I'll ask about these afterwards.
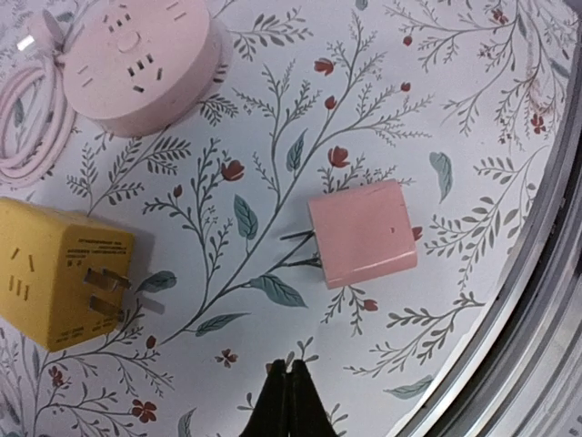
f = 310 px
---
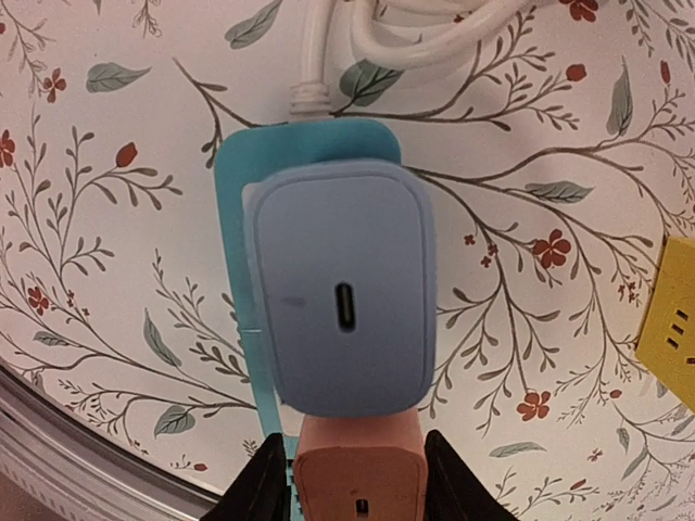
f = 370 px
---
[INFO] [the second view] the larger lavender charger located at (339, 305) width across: 27 mm
